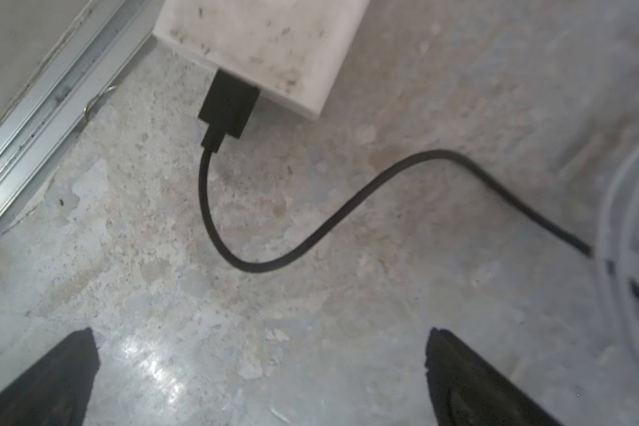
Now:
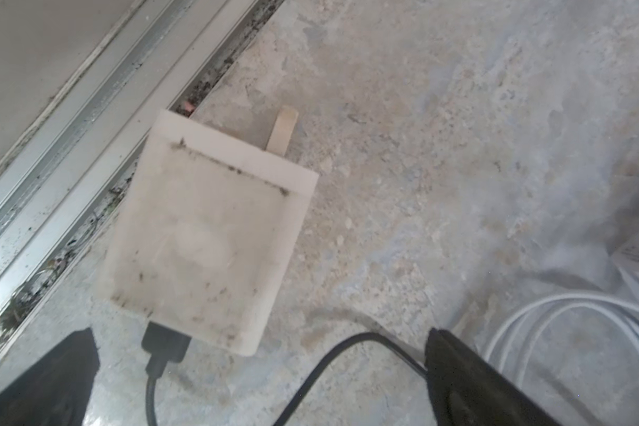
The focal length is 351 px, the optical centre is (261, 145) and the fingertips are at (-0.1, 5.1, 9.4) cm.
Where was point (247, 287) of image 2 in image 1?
[312, 28]
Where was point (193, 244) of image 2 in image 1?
out of view
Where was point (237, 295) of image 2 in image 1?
[300, 36]
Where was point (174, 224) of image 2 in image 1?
out of view
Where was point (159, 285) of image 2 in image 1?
[218, 22]
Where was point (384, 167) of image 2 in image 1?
out of view
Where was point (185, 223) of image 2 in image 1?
out of view
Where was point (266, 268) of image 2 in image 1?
[336, 9]
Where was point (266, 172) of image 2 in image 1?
out of view
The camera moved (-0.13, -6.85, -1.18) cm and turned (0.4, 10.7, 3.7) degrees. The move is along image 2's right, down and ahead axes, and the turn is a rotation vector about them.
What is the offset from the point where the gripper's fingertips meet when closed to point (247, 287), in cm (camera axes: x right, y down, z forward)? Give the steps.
In image 1: (312, 28)
Lens distortion: small
With the camera's turn undone = (312, 28) rotated by (-0.4, -10.7, -3.7) degrees = (239, 31)
Disparity in y = 31 - 287 = -256 px
Pixels from centre = 31 - 145 = -114 px
Depth = (focal length * move down - pixels from centre * move ahead) / disparity = (351 * (-6.85) - (-114) * (-1.18)) / (-256) = (-2404.35 - 134.52) / (-256) = -2538.87 / (-256) = 9.9 cm
Right of the camera: about -0.4 cm
Down from the camera: about 3.7 cm
From the fingertips = (right, down, depth) - fingertips = (-0.4, 3.7, 9.9) - (-0.1, 5.1, 9.4) = (-0.3, -1.4, 0.5) cm
If I closed now, would that point be between the fingertips? maybe
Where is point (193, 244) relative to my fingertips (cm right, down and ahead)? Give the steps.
In image 1: out of view, so can't triangulate
Estimated depth: about 10.5 cm
Right of the camera: about -2.0 cm
Down from the camera: about 2.8 cm
From the fingertips = (right, down, depth) - fingertips = (-2.0, 2.8, 10.5) - (-0.1, 5.1, 9.4) = (-1.9, -2.3, 1.1) cm
If I closed now, would that point be between the fingertips? no
